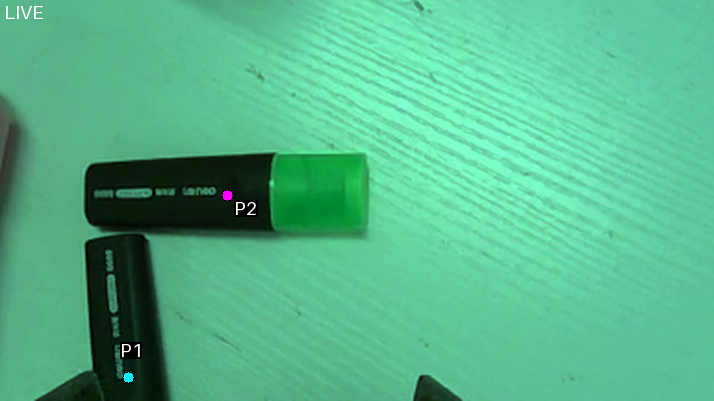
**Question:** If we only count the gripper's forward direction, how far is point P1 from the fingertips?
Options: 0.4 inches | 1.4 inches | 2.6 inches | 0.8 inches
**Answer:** 2.6 inches

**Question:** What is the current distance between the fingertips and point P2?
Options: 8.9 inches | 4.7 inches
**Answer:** 4.7 inches

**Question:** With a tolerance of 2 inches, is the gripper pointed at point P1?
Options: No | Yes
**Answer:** No

